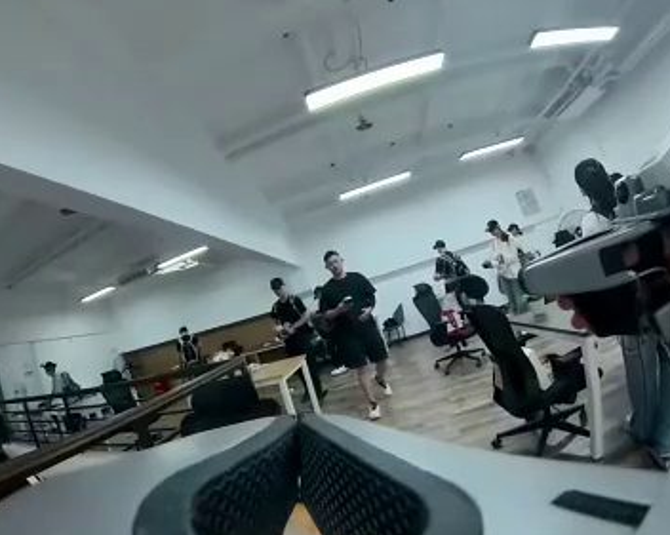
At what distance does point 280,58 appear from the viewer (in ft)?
8.288

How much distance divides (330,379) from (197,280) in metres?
3.494

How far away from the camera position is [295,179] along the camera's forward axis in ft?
16.535

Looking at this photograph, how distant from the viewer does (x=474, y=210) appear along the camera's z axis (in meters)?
5.672

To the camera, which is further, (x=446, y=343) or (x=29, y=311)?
(x=29, y=311)

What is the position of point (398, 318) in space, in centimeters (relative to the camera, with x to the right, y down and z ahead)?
(129.4, 102.7, 576.1)

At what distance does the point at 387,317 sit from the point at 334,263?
3087 mm

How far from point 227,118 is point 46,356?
5886 millimetres

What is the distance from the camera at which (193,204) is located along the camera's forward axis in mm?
2343

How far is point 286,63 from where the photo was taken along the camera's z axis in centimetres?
262.2

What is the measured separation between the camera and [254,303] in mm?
5670

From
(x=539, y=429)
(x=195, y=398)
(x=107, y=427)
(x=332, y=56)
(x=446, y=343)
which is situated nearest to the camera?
(x=107, y=427)

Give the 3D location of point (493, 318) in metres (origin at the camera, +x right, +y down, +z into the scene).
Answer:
(0.862, 0.269, 1.478)

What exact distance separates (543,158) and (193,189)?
676.3cm

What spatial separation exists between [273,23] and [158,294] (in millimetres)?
5664

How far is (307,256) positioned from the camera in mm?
5867

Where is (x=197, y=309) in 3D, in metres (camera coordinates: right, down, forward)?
(-2.951, 0.902, 5.678)

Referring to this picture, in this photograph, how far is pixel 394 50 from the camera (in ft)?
9.448

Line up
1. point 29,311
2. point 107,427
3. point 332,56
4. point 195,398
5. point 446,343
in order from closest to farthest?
point 107,427
point 195,398
point 332,56
point 446,343
point 29,311

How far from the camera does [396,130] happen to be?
446.6cm

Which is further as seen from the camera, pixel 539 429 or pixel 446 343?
pixel 446 343

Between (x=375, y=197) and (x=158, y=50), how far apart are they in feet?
14.968
